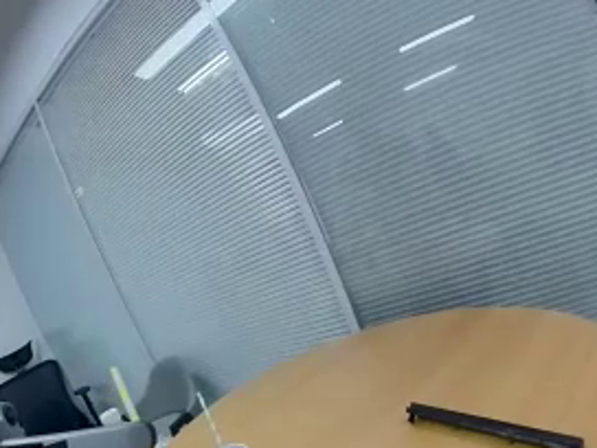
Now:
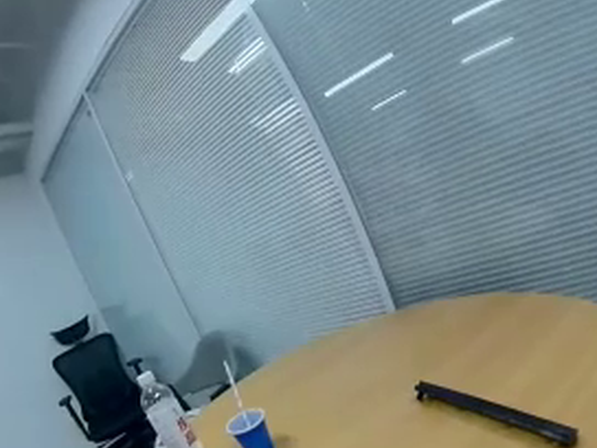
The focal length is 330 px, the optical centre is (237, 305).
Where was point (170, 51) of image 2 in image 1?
[126, 65]
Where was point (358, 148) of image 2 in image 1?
[322, 166]
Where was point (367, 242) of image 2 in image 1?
[330, 261]
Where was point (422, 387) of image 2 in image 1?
[413, 409]
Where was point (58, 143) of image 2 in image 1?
[3, 156]
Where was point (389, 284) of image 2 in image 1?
[353, 303]
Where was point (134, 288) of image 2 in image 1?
[82, 311]
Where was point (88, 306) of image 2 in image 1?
[31, 331]
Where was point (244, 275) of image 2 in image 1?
[201, 297]
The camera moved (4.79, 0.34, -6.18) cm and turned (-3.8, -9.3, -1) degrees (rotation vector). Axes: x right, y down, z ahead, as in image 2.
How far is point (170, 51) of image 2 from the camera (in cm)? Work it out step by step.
Match in image 1: (126, 65)
Lens distortion: too large to triangulate
Depth by eye: about 125.7 cm
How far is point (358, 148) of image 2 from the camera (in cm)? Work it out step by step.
Match in image 1: (322, 166)
Lens distortion: too large to triangulate
Depth by eye: about 97.8 cm
